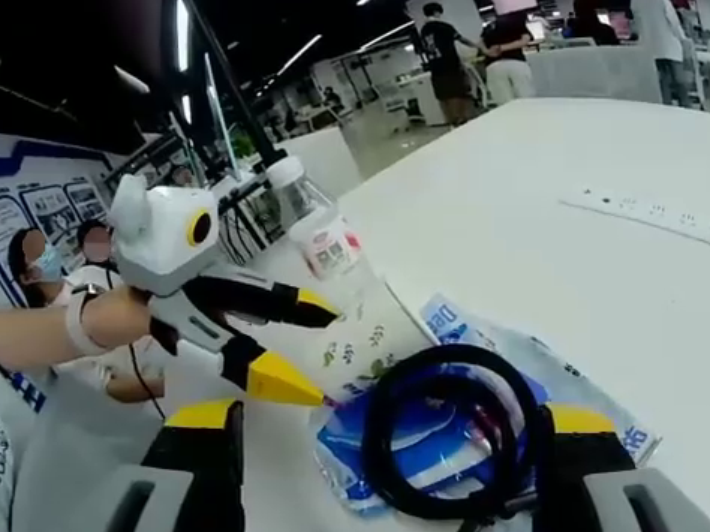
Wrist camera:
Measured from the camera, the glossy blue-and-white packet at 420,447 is 17.3 centimeters away.
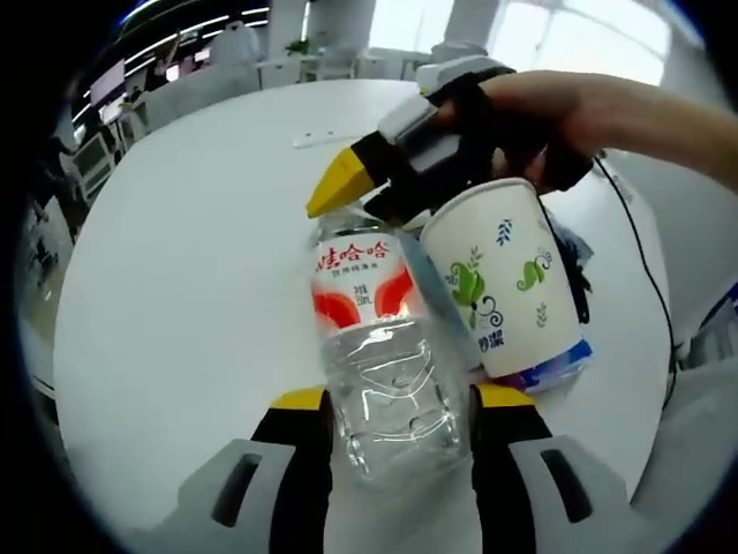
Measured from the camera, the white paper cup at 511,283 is 9.1 centimeters away.
